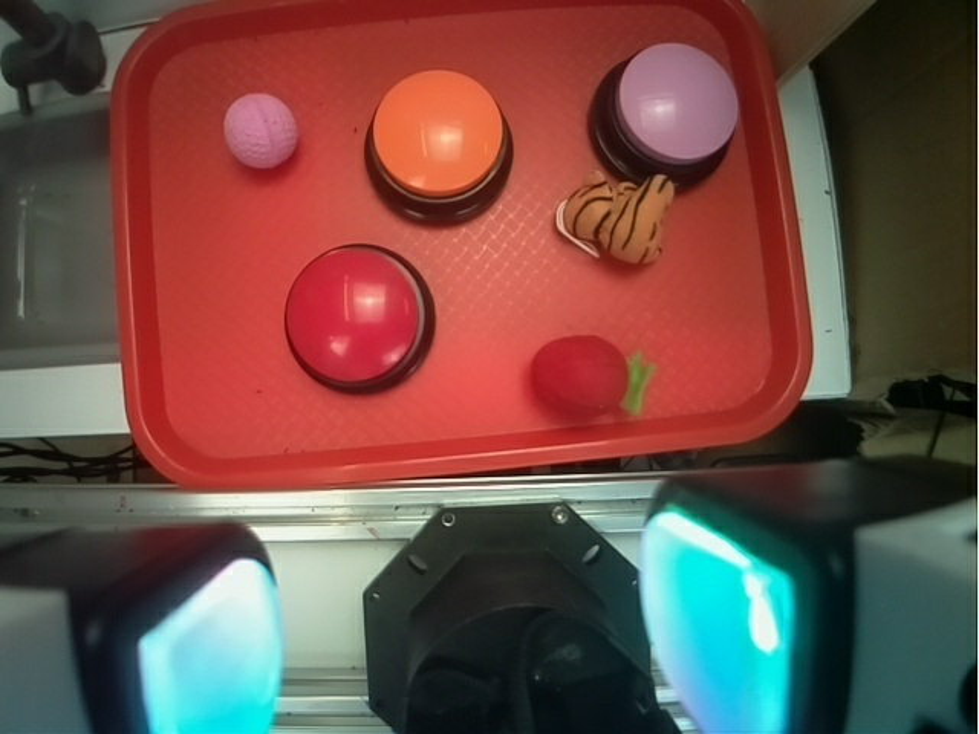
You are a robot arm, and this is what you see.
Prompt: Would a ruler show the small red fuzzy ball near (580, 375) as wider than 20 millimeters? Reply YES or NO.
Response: YES

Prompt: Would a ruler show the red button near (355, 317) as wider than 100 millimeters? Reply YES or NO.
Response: NO

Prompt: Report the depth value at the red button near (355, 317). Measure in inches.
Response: 11 inches

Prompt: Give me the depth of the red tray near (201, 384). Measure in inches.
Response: 12 inches

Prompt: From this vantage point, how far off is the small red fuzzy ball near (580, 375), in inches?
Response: 10 inches

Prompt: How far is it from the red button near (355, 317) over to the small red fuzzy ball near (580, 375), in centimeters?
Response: 12 centimeters

